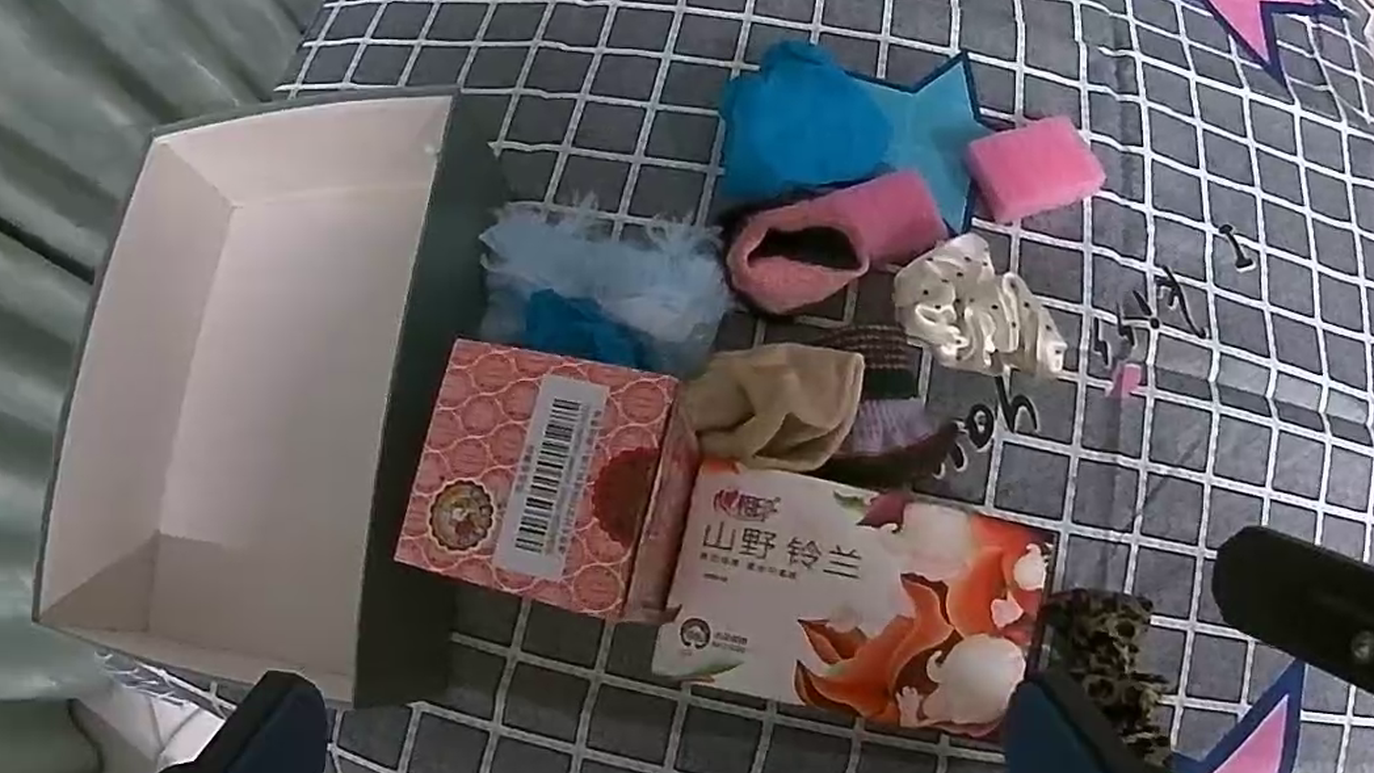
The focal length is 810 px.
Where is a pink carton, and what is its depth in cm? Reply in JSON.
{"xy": [554, 469], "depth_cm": 24.3}
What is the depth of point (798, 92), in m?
0.387
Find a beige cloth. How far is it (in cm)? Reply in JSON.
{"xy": [781, 403], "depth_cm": 33.3}
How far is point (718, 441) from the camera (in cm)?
33.9
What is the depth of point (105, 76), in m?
0.601
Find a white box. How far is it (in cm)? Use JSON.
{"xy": [285, 297], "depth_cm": 43.4}
